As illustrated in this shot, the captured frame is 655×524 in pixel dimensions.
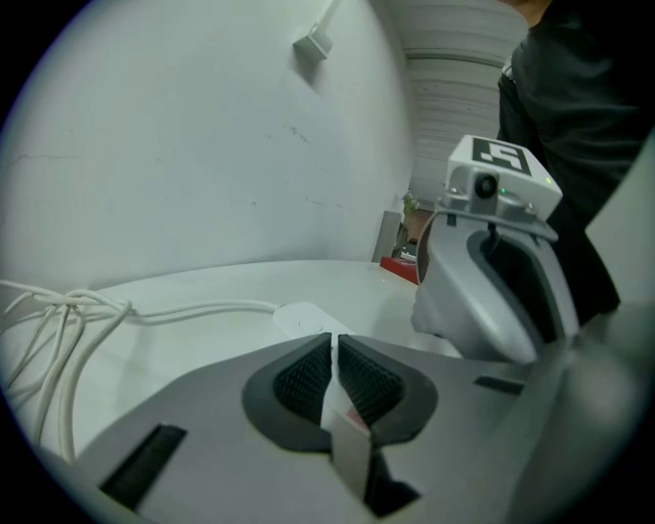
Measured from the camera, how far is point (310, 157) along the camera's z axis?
1.194 ft

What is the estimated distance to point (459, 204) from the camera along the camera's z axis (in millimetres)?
85

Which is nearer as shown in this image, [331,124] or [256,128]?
[256,128]

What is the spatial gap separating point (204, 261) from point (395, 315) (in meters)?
0.34

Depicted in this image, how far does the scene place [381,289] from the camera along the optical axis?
1.095 feet

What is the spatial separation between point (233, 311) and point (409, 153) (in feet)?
6.60

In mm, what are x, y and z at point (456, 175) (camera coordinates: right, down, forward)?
(97, -66, 88)

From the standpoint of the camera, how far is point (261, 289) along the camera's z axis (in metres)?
0.23

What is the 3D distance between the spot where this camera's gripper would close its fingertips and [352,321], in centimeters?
9.5

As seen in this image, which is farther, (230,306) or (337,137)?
(337,137)

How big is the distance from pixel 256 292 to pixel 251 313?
51 millimetres

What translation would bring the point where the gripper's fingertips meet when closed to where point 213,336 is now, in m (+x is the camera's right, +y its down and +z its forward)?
(-0.120, 0.019, 0.011)

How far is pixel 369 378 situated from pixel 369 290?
0.842 feet

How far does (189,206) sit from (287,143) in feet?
0.79

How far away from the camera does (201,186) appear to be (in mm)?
192

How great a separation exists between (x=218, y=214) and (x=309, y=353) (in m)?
0.28

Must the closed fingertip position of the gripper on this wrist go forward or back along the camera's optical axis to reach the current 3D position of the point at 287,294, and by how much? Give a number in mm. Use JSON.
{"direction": "forward", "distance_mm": 121}

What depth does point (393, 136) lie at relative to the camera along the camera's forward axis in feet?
2.73

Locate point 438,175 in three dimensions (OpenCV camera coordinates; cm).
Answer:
(257.5, -203.9, 290.7)

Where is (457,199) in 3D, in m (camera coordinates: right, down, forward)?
(0.088, -0.043, 0.083)

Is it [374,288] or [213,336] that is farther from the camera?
[374,288]

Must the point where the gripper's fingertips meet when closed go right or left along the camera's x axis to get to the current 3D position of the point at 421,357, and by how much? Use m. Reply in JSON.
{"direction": "right", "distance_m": 0.039}

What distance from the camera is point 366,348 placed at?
0.278 feet

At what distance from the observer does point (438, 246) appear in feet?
0.23

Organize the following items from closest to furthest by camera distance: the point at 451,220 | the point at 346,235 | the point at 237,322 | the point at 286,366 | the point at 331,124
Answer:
1. the point at 286,366
2. the point at 451,220
3. the point at 237,322
4. the point at 331,124
5. the point at 346,235

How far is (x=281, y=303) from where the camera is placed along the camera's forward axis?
7.98 inches

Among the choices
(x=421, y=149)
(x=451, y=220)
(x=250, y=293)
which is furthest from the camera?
(x=421, y=149)
